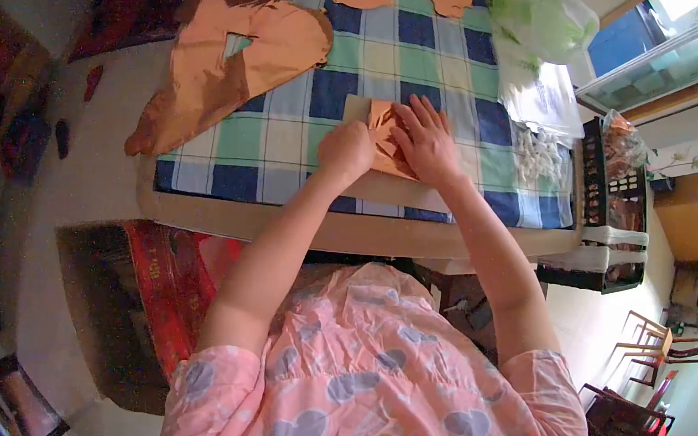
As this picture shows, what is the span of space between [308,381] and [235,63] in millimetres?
477

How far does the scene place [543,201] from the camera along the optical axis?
46.9cm

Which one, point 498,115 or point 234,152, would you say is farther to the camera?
point 498,115

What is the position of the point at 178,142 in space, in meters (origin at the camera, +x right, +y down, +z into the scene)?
(-0.279, -0.117, 0.382)

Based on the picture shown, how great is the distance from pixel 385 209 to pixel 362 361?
0.23 meters

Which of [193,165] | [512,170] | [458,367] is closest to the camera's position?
[458,367]

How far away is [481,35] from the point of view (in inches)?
18.03

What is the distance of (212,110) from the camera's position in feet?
1.28

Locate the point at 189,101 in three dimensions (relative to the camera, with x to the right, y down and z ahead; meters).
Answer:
(-0.271, -0.190, 0.386)

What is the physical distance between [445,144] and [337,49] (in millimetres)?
247

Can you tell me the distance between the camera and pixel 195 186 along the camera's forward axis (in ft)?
1.26

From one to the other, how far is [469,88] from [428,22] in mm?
167

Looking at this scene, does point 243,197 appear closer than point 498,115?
Yes

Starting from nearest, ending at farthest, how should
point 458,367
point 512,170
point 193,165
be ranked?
point 458,367 → point 193,165 → point 512,170

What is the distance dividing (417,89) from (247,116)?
0.29m

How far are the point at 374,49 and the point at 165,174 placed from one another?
0.41 metres

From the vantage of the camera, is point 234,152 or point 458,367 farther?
point 234,152

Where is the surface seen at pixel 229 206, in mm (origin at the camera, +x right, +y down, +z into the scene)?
(-150, -13, 330)

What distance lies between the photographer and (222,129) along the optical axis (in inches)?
15.54

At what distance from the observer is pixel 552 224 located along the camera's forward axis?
0.47m

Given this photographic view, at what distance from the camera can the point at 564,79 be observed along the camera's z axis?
0.47 metres

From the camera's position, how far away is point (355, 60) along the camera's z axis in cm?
42.5

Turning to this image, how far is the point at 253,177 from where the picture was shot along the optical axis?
394 mm
